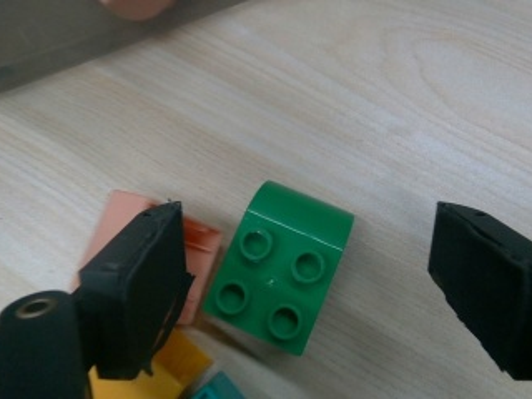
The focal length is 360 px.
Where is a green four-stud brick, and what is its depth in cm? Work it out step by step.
Location: (281, 268)
Edge pixels: (250, 333), (308, 196)
Apparent size = √((308 - 250)² + (333 - 196)²) = 149 px
True size ≈ 4.5 cm
Distance from the camera = focal length · true size / apparent size = 360 · 4.5 / 149 = 10.9 cm
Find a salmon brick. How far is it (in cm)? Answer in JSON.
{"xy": [117, 215], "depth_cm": 9.9}
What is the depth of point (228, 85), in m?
0.14
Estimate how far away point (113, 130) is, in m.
0.14
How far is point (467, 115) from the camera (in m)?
0.13
